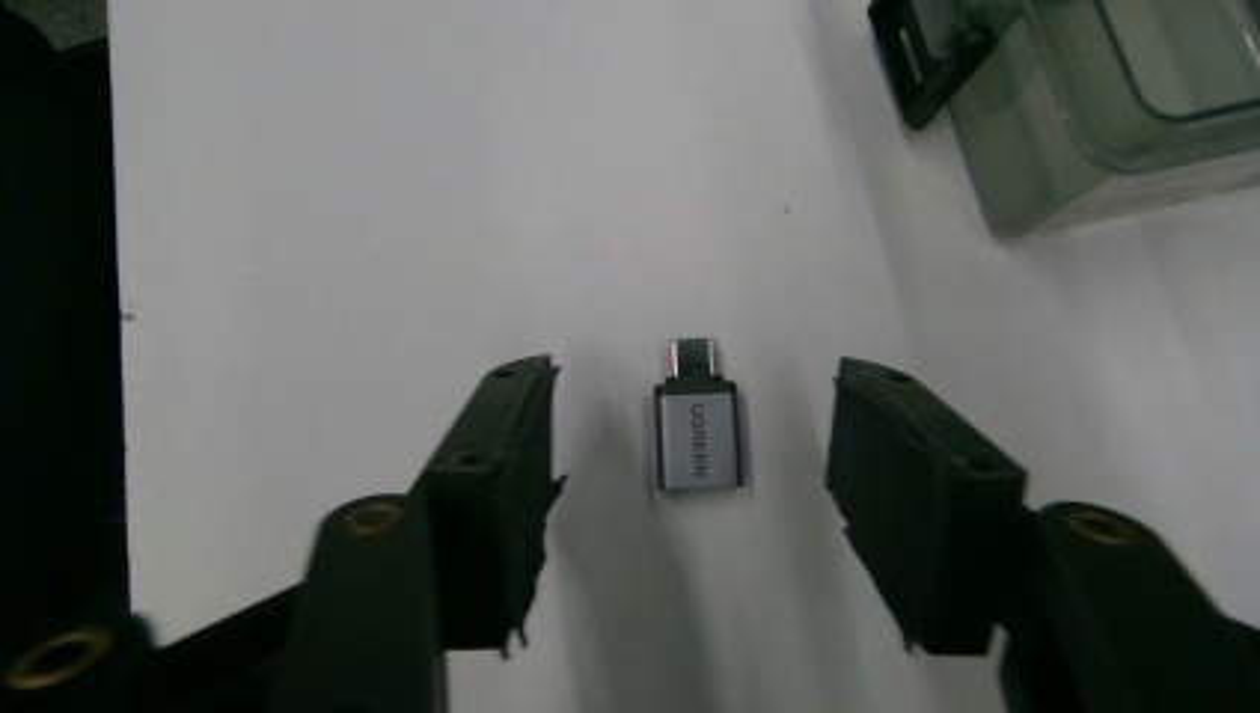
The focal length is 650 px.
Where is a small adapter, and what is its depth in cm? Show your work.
Location: (696, 399)
Opposite edges: (694, 339), (700, 487)
Span in the image = √((700 − 694)² + (487 − 339)²) = 148 px
Real span ≈ 2.6 cm
Distance from the camera = focal length × real span ÷ span in the image = 650 × 2.6 ÷ 148 = 11.4 cm
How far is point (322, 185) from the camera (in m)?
0.130
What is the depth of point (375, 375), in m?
0.121
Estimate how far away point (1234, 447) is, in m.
0.112
